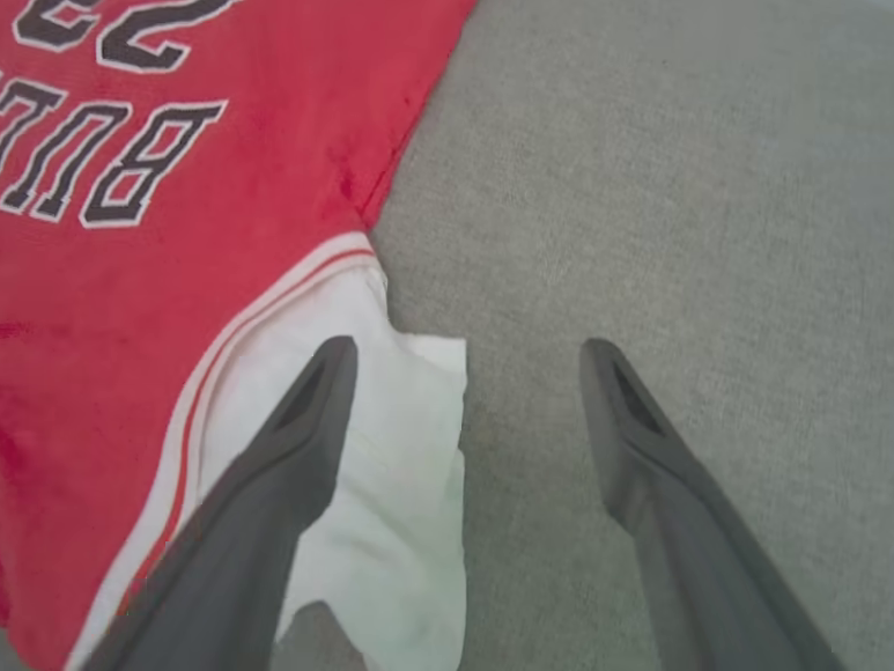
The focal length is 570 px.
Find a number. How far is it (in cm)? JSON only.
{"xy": [109, 212], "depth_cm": 22.0}
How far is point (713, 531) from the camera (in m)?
0.068
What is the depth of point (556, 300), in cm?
21.0
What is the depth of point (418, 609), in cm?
16.3
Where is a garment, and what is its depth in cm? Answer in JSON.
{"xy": [73, 111], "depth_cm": 24.0}
